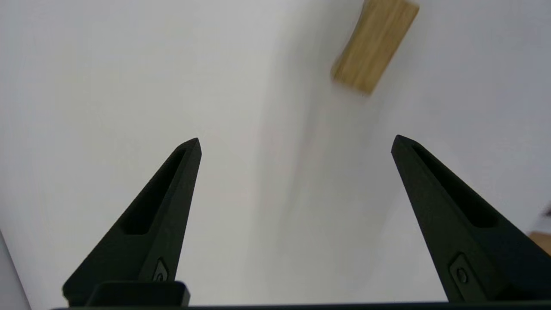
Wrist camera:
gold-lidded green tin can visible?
nope
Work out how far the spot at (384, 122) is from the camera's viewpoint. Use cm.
~22.6 cm
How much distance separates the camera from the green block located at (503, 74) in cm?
I can't tell, because I don't see any green block.
